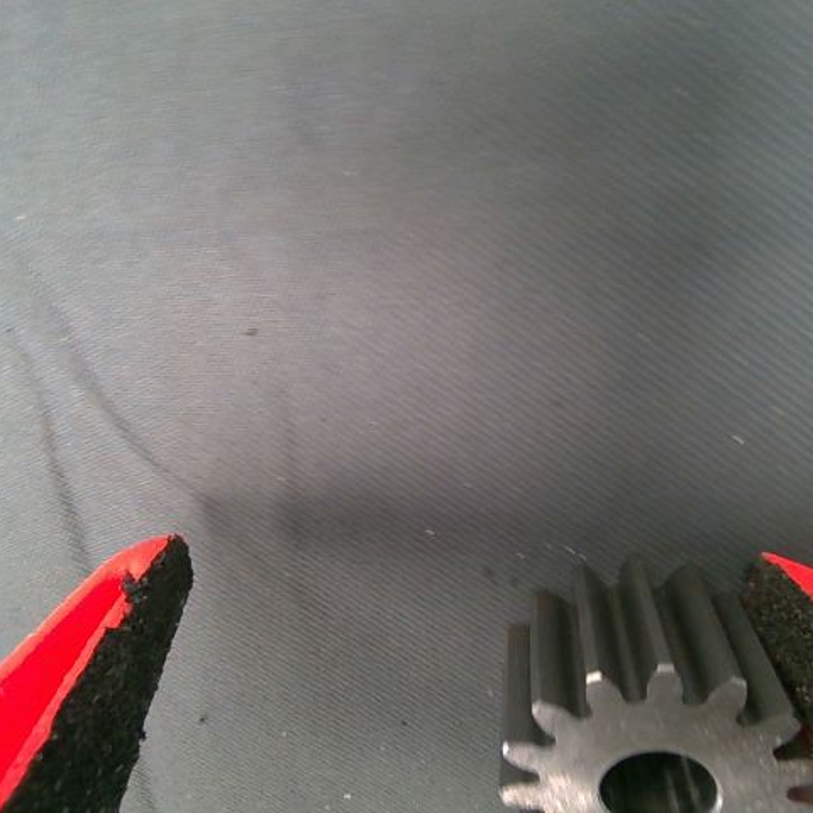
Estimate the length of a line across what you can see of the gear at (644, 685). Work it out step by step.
Actual size ≈ 3.3 cm
Endpoints: (507, 685), (779, 685)
Apparent size = 779 − 507 = 272 px
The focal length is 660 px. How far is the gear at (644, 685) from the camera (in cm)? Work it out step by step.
Depth = focal length × actual size ÷ apparent size = 660 × 3.3 ÷ 272 = 8.0 cm
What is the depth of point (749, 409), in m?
0.089
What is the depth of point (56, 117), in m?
0.089
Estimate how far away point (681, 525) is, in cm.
9.6
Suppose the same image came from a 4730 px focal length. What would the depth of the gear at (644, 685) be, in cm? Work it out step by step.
Depth = focal length × actual size ÷ apparent size = 4730 × 3.3 ÷ 272 = 57.4 cm
